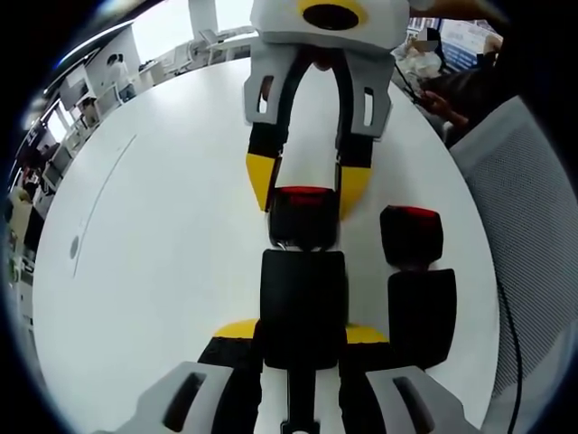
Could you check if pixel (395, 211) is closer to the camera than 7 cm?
No
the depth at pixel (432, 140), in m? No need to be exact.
0.22 m
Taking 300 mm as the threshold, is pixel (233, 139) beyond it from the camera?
No
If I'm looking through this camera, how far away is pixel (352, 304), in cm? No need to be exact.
13 cm
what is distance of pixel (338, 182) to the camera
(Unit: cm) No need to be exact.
13 cm
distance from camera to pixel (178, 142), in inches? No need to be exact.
8 in
